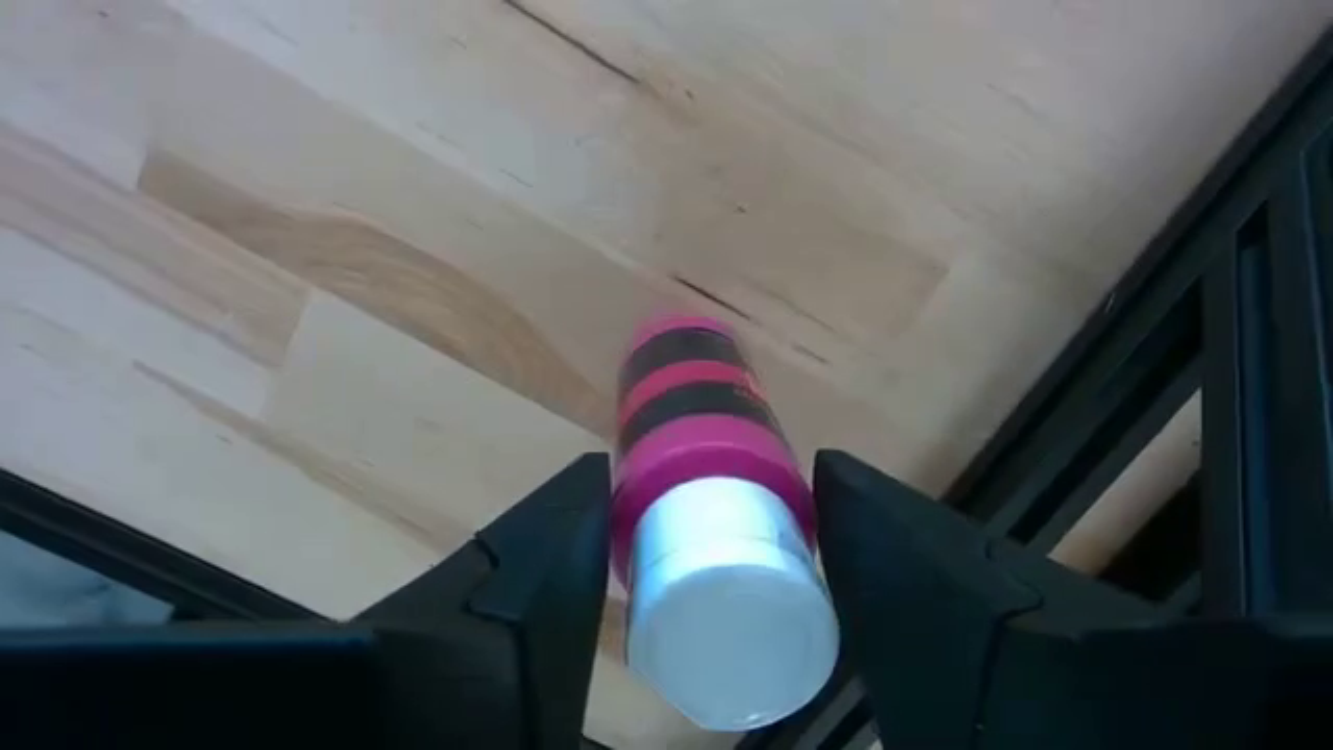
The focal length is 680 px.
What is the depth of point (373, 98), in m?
0.155
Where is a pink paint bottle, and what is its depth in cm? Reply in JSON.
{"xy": [734, 623], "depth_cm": 8.0}
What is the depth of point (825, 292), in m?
0.168
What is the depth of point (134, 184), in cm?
16.4
